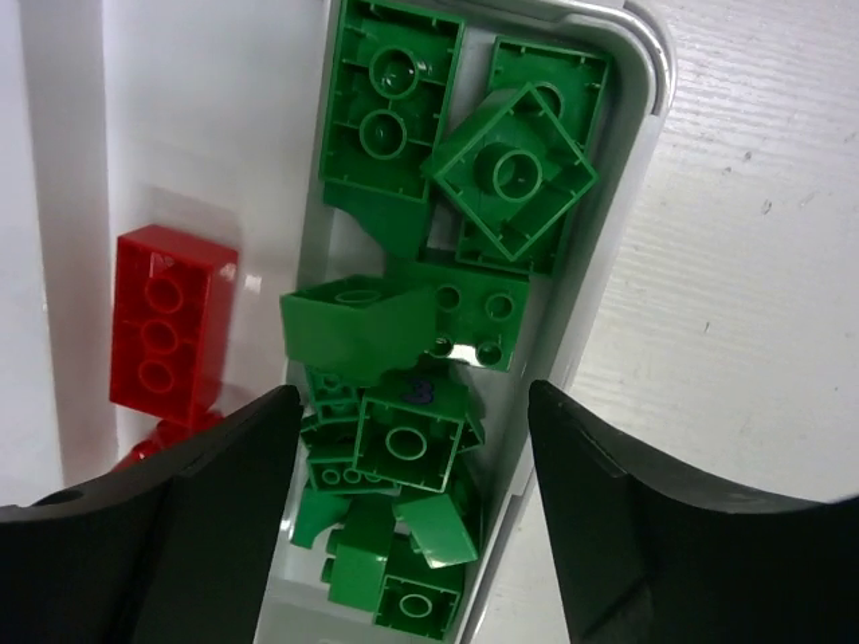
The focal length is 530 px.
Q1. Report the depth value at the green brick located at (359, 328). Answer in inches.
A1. 5.4 inches

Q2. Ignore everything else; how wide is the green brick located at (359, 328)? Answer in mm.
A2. 44 millimetres

